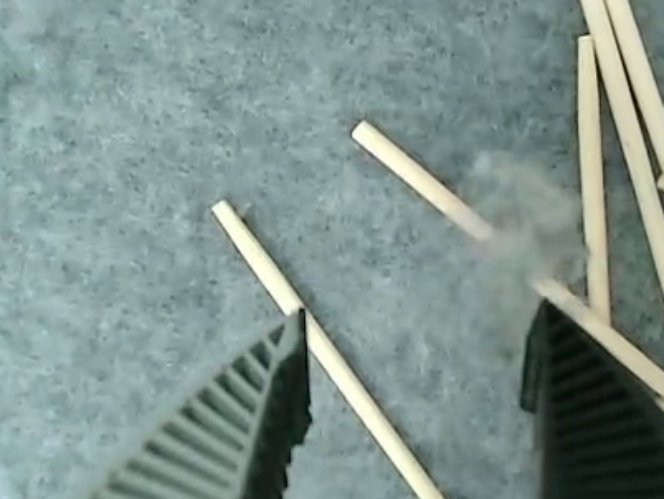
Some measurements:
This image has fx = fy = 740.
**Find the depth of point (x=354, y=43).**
186 mm

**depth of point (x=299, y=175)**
192 mm

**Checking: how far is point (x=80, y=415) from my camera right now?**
206 mm

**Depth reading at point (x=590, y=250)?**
192 mm

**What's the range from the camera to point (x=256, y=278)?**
197 mm

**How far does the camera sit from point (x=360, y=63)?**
186 mm

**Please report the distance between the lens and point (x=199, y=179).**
193 mm

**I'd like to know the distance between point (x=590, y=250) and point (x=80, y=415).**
143 mm

